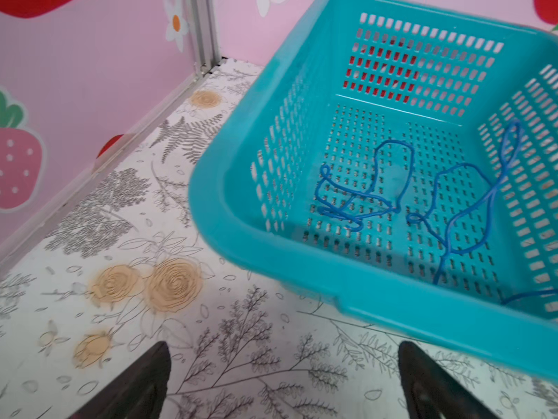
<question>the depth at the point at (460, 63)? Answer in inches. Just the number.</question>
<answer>11.2</answer>
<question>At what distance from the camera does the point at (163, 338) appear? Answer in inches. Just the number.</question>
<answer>5.9</answer>
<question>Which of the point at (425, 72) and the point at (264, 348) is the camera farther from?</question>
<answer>point at (425, 72)</answer>
